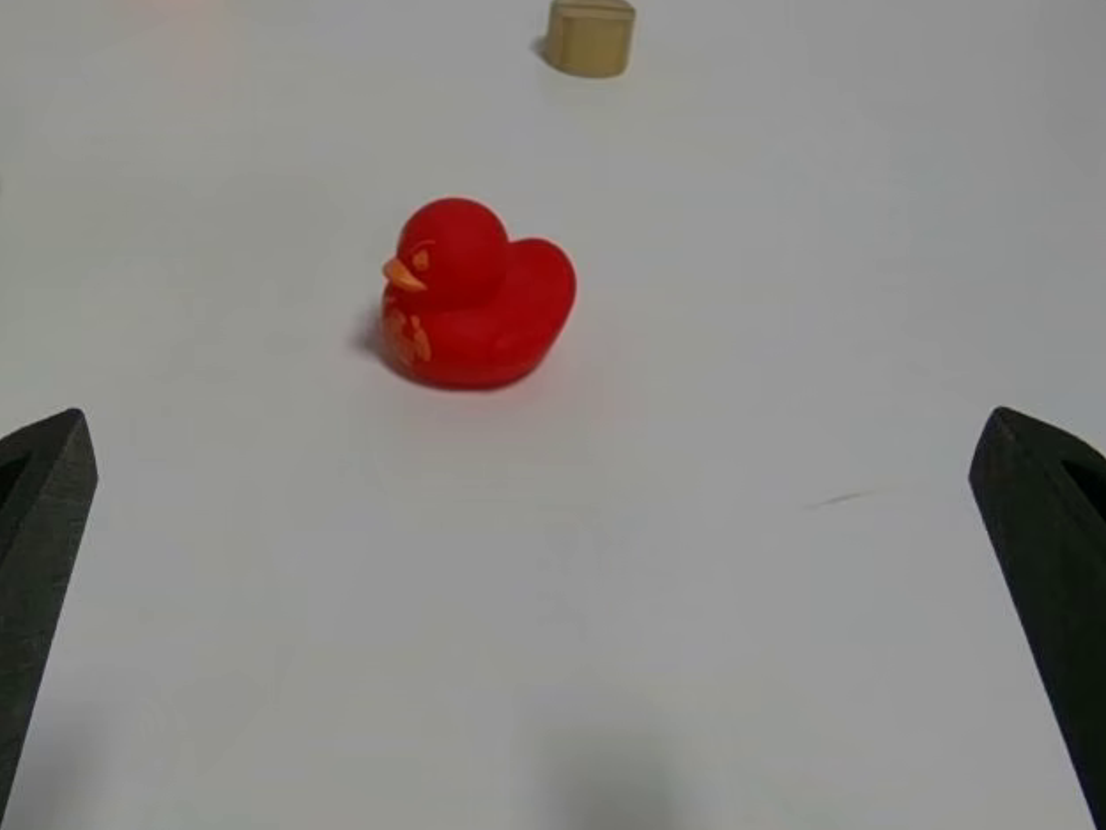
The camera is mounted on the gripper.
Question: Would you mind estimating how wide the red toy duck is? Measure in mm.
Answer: 44 millimetres

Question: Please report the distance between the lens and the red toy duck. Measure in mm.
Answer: 276 millimetres

